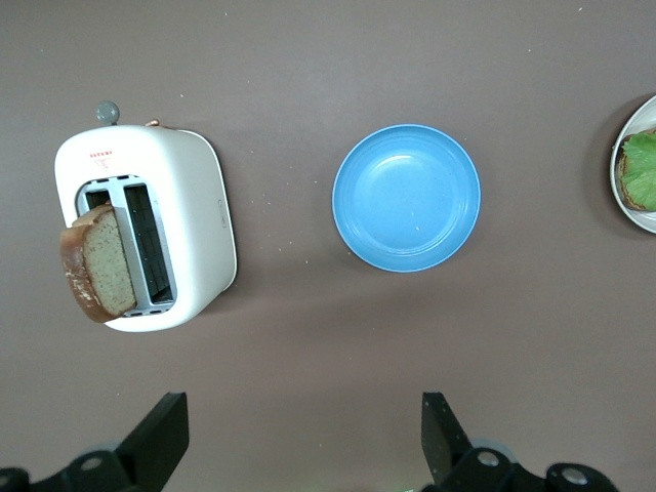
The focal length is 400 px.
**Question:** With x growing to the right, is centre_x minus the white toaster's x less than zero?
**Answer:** no

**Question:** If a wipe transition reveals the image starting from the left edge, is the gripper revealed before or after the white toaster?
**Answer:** after

